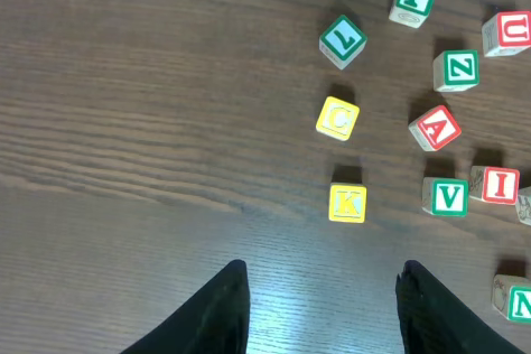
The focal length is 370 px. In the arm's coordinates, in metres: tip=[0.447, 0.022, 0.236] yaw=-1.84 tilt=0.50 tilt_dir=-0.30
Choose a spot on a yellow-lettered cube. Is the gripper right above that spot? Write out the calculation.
Yellow-lettered cube: pixel (338, 113)
Going straight down, the gripper lands at: (314, 201)
Offset right in the picture ~ 0.020 m
Offset up in the picture ~ 0.076 m
Picture right, in the arm's axes = (cos(yaw), sin(yaw)) = (cos(-1.84), sin(-1.84)) = (-0.266, -0.964)
Picture up, in the arm's axes = (-sin(yaw), cos(yaw)) = (0.964, -0.266)
Move = offset right * picture right + offset up * picture up = 0.020 * (-0.266, -0.964) + 0.076 * (0.964, -0.266) = (0.068, -0.039) m
New position = tip + move = (0.447, 0.022) + (0.068, -0.039) = (0.515, -0.017) m
Length of the move = sqrt(0.068**2 + (-0.039)**2) = 0.078 m
Lined up (within 0.02 m)? 0.078 >= 0.02, so no
